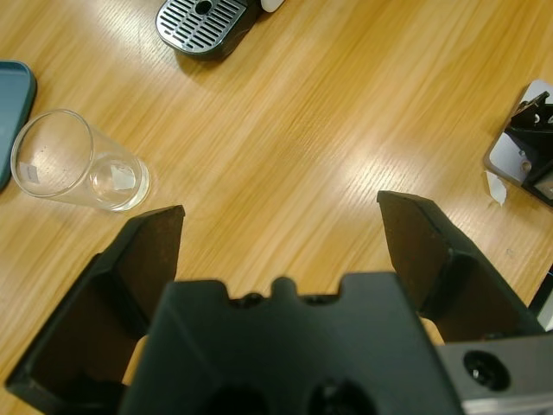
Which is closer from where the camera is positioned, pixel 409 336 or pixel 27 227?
pixel 409 336

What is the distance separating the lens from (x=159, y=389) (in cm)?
4.1

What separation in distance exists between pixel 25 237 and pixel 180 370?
35.4 cm

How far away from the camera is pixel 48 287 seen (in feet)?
0.882

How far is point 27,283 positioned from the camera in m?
0.271

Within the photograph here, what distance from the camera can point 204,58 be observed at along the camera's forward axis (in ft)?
0.876

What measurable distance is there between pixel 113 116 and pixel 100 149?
114 millimetres

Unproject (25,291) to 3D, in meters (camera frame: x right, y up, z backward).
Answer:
(-0.277, -0.073, -0.270)

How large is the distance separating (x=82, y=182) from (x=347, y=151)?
236mm

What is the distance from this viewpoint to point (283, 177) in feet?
0.877

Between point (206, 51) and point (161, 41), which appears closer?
point (206, 51)

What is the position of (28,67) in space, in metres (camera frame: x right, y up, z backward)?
(-0.299, 0.184, -0.288)

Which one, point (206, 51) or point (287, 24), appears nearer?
point (206, 51)

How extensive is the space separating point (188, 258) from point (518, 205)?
13.15 inches

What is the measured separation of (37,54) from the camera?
0.303m

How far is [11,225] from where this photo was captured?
279 millimetres

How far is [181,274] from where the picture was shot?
26.3 cm
